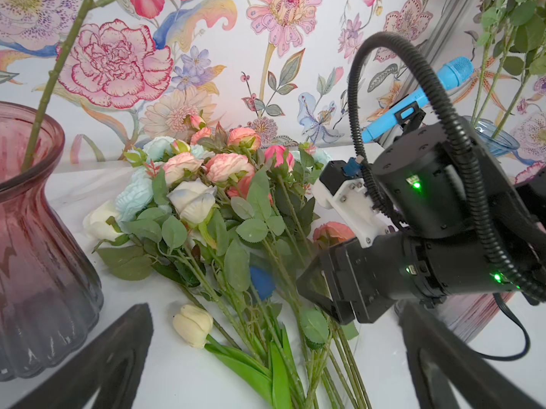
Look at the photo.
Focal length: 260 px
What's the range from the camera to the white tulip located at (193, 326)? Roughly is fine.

27 centimetres

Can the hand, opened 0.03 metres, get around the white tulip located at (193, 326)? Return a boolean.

false

